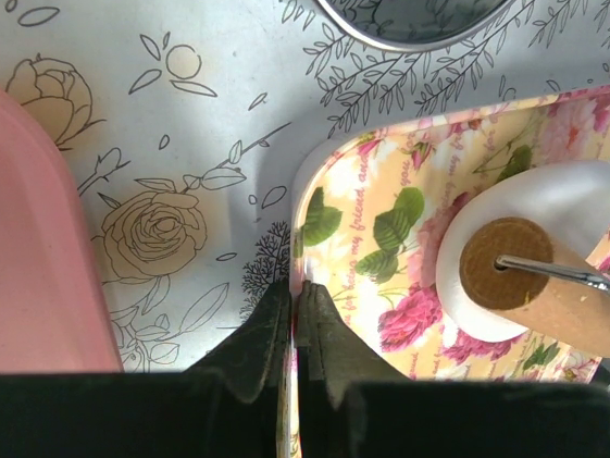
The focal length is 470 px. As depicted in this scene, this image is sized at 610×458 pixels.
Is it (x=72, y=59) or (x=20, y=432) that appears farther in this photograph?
(x=72, y=59)

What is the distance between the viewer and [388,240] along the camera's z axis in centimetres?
15.9

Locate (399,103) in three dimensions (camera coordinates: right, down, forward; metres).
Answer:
(0.028, -0.037, 0.137)

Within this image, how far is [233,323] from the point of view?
0.489 feet

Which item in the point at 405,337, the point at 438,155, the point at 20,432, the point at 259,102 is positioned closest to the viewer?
the point at 20,432

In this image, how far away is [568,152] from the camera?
0.184 metres

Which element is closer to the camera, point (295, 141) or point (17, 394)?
point (17, 394)

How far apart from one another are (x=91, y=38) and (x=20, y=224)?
0.142 ft

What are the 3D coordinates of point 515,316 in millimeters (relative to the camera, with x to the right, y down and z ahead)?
(69, 28, 151)

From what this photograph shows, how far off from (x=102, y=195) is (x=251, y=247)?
0.044m

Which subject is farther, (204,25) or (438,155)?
(438,155)

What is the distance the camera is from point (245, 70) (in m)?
0.111

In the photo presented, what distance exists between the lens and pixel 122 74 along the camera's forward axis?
0.325 ft

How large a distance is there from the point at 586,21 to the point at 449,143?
0.065 metres

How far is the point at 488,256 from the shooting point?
157mm

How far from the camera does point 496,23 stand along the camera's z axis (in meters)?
0.140

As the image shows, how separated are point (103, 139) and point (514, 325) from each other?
0.166 metres

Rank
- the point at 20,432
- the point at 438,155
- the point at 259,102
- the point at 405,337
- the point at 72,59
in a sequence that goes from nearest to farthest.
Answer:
the point at 20,432, the point at 72,59, the point at 259,102, the point at 438,155, the point at 405,337

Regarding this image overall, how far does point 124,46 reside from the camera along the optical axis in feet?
0.317

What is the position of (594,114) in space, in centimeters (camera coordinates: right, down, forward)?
(11.2, -4.4, 18.0)

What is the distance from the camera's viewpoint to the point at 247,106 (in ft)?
0.380

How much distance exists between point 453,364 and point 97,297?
168mm

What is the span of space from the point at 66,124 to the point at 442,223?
0.404 ft
